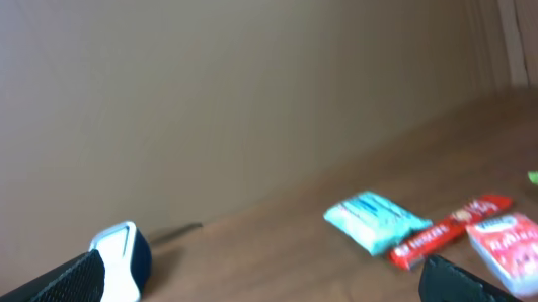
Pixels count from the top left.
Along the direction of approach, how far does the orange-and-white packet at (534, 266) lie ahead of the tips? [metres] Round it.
Roughly 0.13 m ahead of the tips.
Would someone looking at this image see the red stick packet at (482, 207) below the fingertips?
No.
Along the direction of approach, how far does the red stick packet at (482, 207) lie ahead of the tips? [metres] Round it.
Roughly 0.24 m ahead of the tips.
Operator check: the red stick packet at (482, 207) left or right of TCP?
Going by the photo, right.
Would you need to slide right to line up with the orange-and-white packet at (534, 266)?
yes
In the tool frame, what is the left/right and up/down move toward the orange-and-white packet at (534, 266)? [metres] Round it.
Go 0.22 m to the right and 0.12 m down.
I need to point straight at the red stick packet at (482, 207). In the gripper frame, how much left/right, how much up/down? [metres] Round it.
The sideways and vertical offset from the gripper's axis to the red stick packet at (482, 207) is 0.25 m to the right and 0.14 m down.
